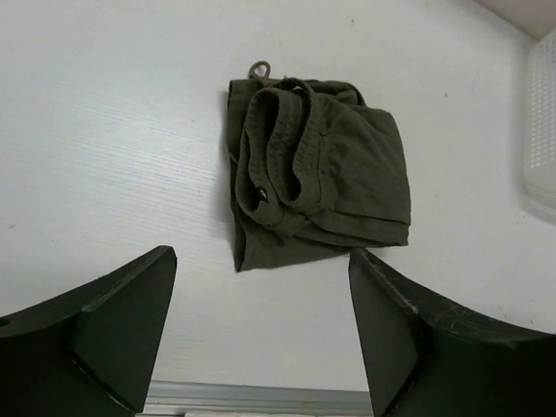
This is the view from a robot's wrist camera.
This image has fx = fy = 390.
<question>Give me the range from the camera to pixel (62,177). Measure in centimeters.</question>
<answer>Roughly 39.0 cm from the viewpoint.</answer>
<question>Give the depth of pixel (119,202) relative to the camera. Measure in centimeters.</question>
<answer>The depth is 41.0 cm.</answer>
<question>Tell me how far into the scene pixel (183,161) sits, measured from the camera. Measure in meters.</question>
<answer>Close to 0.444 m.</answer>
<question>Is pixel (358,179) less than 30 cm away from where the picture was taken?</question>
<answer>no</answer>
